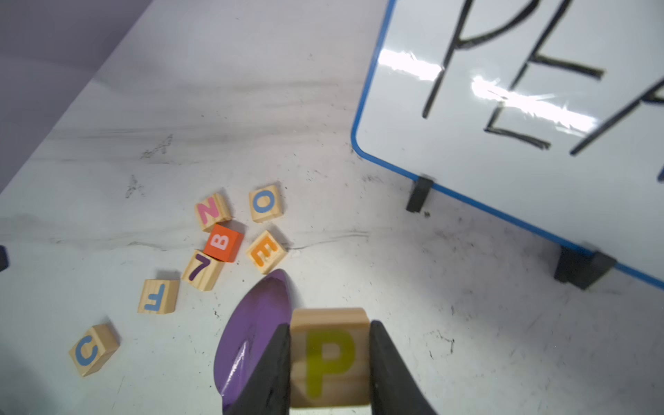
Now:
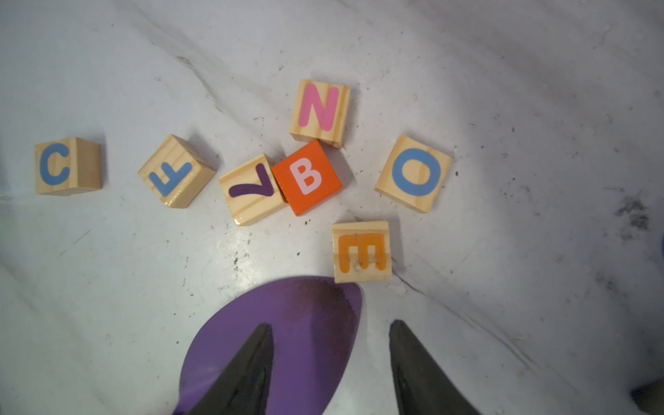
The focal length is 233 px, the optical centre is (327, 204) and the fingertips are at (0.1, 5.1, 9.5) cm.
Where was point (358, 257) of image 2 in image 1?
[263, 254]
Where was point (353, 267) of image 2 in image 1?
[264, 260]
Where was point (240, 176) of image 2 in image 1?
[190, 267]
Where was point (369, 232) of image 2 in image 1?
[261, 240]
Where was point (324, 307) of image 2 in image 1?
[265, 289]
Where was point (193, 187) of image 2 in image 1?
[171, 294]
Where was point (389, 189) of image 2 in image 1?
[259, 216]
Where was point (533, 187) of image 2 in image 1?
[317, 168]
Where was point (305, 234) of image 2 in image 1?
[241, 268]
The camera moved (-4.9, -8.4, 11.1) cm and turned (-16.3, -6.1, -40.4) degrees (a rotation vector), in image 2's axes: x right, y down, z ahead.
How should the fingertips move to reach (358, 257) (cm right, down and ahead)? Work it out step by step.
Same point in image 1: (263, 254)
Lens distortion: small
Corrected for the turn = (263, 254) rotated by (16.3, 6.1, 40.4) degrees = (293, 148)
Shift in y = 148 - 257 = -109 px
Pixels from centre = 148 - 204 = -56 px
Depth = (focal length * move down - pixels from centre * move ahead) / shift = (233 * (-8.4) - (-56) * 11.1) / (-109) = (-1957.2 - (-621.6)) / (-109) = -1335.6 / (-109) = 12.3 cm
Right of the camera ≈ 1.6 cm
Down from the camera ≈ 2.6 cm
From the fingertips = (right, down, depth) - fingertips = (1.6, 2.6, 12.3) - (0.1, 5.1, 9.5) = (1.5, -2.5, 2.8) cm
Would closing now pinch that exact spot? no
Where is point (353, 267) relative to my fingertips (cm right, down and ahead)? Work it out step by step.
Same point in image 1: (264, 260)
Lens distortion: small
Corrected for the turn = (264, 260) rotated by (16.3, 6.1, 40.4) degrees = (290, 153)
Shift in y = 153 - 267 = -114 px
Pixels from centre = 153 - 204 = -51 px
Depth = (focal length * move down - pixels from centre * move ahead) / shift = (233 * (-8.4) - (-51) * 11.1) / (-114) = (-1957.2 - (-566.1)) / (-114) = -1391.1 / (-114) = 12.2 cm
Right of the camera ≈ 1.3 cm
Down from the camera ≈ 3.1 cm
From the fingertips = (right, down, depth) - fingertips = (1.3, 3.1, 12.2) - (0.1, 5.1, 9.5) = (1.2, -2.0, 2.7) cm
Would closing now pinch that exact spot? no
